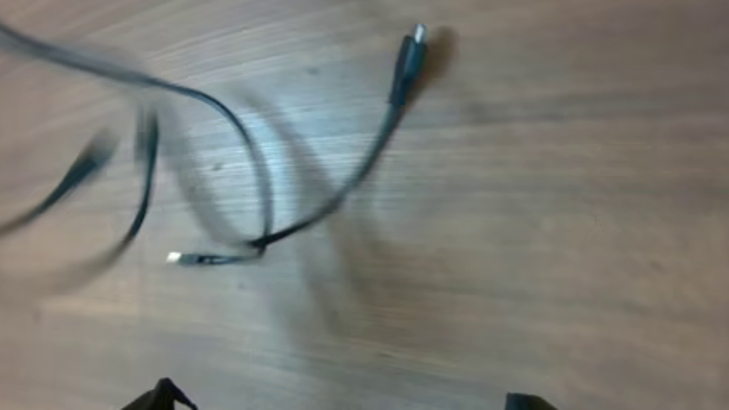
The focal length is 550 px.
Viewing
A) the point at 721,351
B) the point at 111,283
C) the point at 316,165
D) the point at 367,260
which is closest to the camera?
the point at 721,351

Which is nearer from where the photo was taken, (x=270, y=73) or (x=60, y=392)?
(x=270, y=73)

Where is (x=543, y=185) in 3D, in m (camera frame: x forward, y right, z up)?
(0.307, 0.098, 0.011)

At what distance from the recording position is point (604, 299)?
11.36 inches

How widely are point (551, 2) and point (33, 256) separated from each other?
570 millimetres

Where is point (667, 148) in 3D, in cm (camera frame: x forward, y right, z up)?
(27.7, 14.9, 2.8)

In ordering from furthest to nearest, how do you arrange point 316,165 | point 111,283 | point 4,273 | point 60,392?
point 4,273 > point 60,392 > point 111,283 > point 316,165

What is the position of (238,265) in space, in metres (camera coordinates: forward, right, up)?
(0.425, -0.099, -0.047)

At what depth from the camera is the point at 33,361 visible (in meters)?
0.581

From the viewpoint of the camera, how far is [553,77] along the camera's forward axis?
0.306 metres

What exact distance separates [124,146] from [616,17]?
0.417 metres

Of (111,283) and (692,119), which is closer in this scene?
(692,119)

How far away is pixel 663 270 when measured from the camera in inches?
10.84

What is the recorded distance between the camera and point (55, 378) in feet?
1.830

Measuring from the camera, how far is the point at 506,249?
12.46 inches

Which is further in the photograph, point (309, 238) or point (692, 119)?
point (309, 238)

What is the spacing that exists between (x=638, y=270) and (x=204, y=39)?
14.30 inches

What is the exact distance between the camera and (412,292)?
346 millimetres

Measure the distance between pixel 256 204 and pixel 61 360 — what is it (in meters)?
0.312

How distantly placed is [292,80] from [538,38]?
0.175m

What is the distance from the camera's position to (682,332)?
270 millimetres

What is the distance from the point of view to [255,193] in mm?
418

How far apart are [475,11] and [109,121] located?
366 mm
